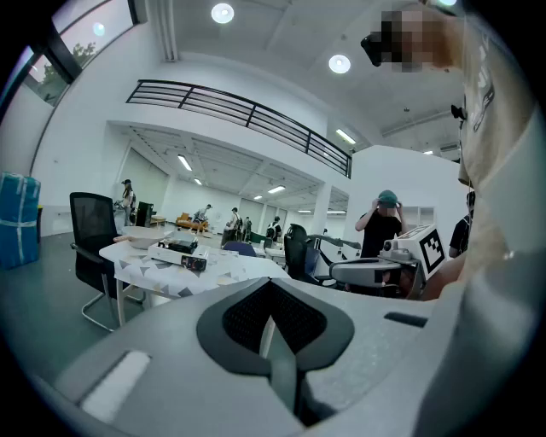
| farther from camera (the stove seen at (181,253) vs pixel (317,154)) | Pixel (317,154). |
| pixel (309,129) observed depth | 2.86 m. |
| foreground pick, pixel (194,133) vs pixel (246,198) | Pixel (194,133). |
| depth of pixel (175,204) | 5.35 m. |
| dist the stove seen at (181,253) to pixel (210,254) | 0.35 m. |
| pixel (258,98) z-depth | 2.53 m. |
